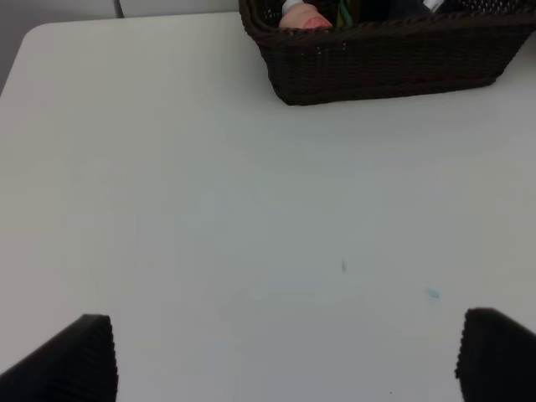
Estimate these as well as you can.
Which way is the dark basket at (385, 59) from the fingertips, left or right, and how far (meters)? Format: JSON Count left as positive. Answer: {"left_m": -0.101}
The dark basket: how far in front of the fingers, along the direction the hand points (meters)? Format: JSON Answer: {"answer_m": 0.374}
